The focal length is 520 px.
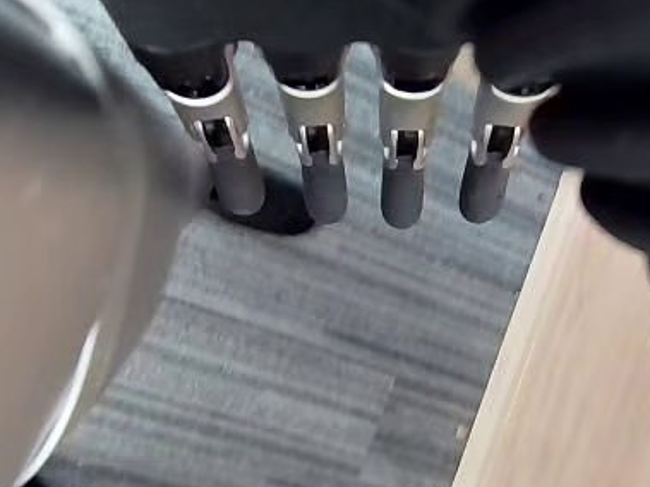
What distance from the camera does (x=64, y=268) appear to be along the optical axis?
0.137 metres

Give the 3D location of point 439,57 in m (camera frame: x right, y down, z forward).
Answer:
(0.022, -0.035, 0.101)

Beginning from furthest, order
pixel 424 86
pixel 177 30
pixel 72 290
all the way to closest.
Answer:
pixel 72 290
pixel 424 86
pixel 177 30

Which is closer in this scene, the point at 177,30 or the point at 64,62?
the point at 177,30

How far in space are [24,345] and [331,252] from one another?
0.463m

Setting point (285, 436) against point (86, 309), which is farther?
point (285, 436)

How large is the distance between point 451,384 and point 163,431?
0.323m

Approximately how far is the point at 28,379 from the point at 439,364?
0.521m

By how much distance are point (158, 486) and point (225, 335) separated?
16.8 cm

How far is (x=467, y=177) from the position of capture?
134 millimetres

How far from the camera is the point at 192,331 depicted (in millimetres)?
551

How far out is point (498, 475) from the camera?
530 mm

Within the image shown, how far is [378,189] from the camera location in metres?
0.597

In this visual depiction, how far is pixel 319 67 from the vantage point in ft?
0.359

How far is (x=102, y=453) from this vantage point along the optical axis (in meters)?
0.527

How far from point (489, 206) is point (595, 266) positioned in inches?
19.62

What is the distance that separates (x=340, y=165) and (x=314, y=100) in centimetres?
3.1

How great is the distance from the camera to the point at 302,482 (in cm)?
55.7

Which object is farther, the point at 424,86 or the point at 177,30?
the point at 424,86

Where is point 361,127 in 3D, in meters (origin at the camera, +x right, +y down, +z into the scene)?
(0.042, -0.128, 0.599)

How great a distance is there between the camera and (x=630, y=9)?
40mm

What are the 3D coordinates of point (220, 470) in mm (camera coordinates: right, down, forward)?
(-111, 242, 544)

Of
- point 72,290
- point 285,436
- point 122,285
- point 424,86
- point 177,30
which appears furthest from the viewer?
point 285,436
